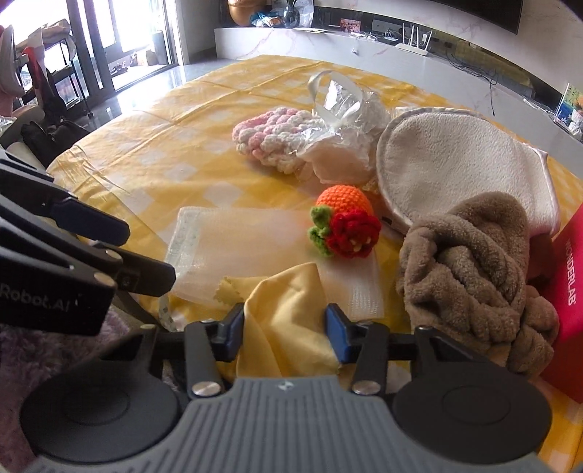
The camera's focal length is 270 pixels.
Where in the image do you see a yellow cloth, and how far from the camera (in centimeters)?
(x=288, y=316), 15 cm
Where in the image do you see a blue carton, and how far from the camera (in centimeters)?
I don't see a blue carton.
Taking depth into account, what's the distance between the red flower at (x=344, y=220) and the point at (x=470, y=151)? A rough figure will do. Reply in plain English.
The estimated distance from the point at (x=470, y=151) to the red flower at (x=344, y=220) is 13 cm.
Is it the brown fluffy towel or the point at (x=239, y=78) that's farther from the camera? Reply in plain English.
Between the brown fluffy towel and the point at (x=239, y=78), the greater distance from the camera belongs to the point at (x=239, y=78).
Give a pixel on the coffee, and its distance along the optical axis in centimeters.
I can't spot any coffee.
